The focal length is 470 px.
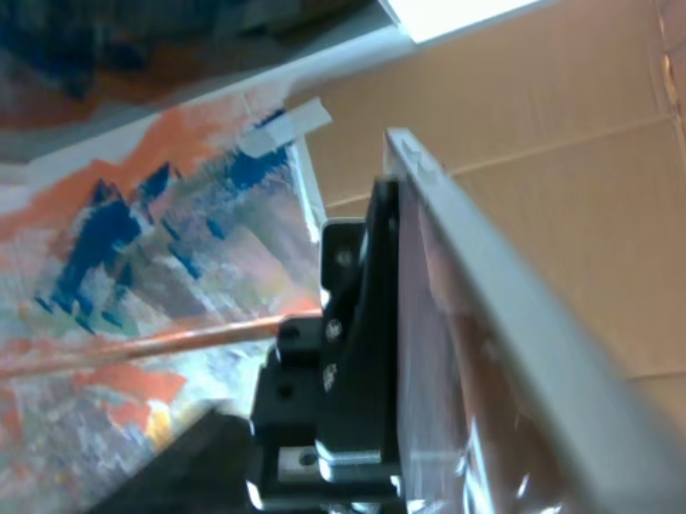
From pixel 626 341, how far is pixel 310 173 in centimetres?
58.0

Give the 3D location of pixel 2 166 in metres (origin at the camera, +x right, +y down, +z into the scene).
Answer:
(-0.689, -0.184, 0.970)

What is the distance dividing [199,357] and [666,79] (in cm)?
91.6

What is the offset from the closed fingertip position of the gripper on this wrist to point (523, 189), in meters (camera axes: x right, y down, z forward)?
(0.278, -0.141, 0.614)

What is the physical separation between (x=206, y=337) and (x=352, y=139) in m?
0.470

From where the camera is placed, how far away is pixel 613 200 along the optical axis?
0.672m

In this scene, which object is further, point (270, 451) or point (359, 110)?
point (359, 110)

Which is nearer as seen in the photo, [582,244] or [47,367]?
[582,244]

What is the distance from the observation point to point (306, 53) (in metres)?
0.776

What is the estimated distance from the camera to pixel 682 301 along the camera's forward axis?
664mm

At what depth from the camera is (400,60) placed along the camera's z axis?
2.408 ft

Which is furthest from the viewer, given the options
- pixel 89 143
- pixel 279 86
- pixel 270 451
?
pixel 89 143

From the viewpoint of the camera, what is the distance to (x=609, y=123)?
2.160 ft

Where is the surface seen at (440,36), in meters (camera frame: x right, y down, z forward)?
(0.153, -0.344, 0.710)

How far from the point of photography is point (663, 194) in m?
0.650

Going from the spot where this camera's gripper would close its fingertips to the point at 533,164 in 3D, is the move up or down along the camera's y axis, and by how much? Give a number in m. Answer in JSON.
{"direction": "up", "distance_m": 0.177}

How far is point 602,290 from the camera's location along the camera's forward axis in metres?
0.696

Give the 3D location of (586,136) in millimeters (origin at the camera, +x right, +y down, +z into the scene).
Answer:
(366, -181, 671)

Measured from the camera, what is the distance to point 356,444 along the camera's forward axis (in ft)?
0.444

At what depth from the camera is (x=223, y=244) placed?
2.865ft

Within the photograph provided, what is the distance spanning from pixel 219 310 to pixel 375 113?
1.526 feet

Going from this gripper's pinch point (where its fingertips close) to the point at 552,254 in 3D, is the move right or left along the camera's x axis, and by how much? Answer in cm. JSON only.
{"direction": "right", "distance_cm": 32.5}

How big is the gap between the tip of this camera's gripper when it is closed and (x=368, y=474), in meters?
0.052

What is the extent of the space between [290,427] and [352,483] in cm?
3.0

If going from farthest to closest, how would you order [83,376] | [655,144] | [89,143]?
[83,376] > [89,143] > [655,144]

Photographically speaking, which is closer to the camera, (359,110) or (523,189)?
(523,189)

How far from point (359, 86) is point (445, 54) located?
0.145m
